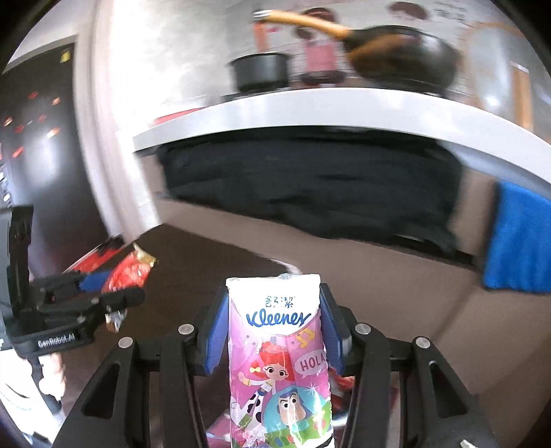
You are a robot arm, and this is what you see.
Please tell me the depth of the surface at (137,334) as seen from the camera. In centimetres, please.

About 29.7 cm.

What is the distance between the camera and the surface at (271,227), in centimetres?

About 42.5 cm.

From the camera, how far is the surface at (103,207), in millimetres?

About 1430 mm.

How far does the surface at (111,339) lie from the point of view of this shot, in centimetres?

About 27.7 cm.

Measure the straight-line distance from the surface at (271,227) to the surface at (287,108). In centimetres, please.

About 23.4 cm.

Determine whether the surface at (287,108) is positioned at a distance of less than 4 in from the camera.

No.

